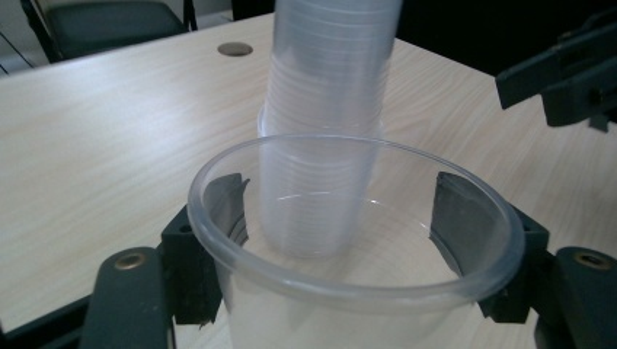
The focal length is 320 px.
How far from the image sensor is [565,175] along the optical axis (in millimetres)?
318

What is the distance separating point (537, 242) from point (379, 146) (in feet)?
0.263

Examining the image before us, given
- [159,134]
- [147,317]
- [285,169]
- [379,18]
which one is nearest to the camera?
[147,317]

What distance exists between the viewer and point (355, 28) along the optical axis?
124 millimetres

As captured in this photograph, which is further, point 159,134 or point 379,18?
point 159,134

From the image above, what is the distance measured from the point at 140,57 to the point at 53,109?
0.131 meters

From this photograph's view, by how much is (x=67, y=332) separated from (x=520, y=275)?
0.098 meters

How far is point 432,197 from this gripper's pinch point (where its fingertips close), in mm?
38

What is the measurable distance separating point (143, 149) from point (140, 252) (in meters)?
0.244

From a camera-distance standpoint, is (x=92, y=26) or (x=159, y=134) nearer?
(x=159, y=134)

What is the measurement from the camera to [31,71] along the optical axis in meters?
0.353

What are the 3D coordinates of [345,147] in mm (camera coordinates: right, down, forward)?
(17, -13, 151)

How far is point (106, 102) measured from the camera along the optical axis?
1.069ft

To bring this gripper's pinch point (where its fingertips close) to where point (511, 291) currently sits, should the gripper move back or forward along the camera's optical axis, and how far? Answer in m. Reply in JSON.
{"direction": "back", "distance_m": 0.038}

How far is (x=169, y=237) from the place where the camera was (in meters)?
0.072

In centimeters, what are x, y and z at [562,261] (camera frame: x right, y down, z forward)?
(5.3, 1.8, 6.5)

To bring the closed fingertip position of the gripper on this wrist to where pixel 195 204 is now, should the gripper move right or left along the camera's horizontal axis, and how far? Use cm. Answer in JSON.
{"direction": "left", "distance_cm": 3.6}

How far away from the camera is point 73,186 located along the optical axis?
0.803 ft

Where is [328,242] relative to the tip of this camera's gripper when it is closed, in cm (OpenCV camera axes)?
(0.2, 3.2, 7.2)

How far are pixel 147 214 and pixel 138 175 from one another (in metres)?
0.045

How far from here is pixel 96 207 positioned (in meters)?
0.233

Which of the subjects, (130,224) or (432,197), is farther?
(130,224)

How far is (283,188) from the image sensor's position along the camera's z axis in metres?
0.160

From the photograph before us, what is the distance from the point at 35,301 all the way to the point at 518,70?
327 mm

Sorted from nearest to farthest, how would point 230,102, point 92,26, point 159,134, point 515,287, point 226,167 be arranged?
1. point 515,287
2. point 226,167
3. point 159,134
4. point 230,102
5. point 92,26

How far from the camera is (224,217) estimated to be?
10.5 cm

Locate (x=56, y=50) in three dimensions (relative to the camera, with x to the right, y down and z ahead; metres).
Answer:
(-0.729, -0.360, 0.904)
